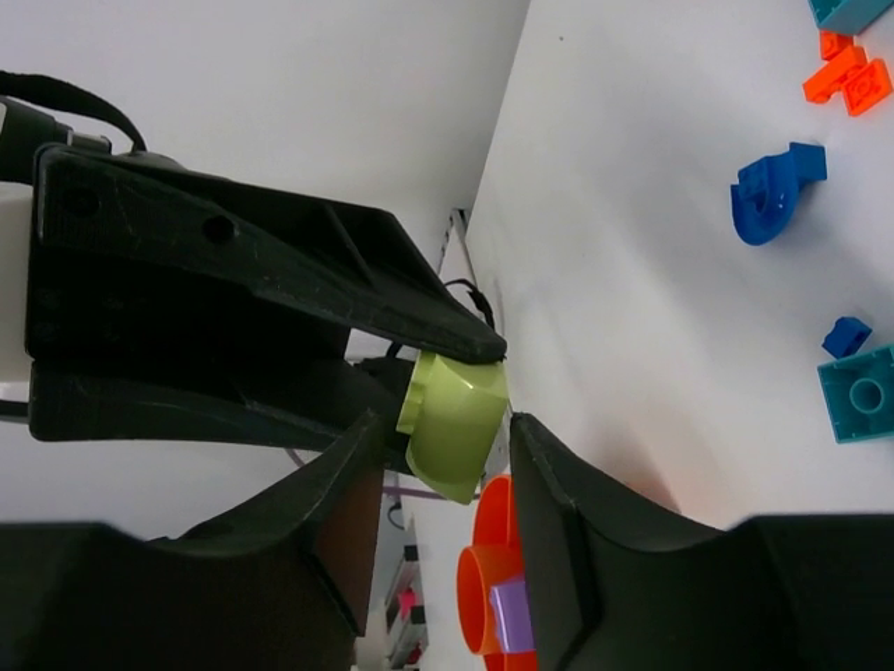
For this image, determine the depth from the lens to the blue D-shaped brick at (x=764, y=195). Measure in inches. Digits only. 10.2
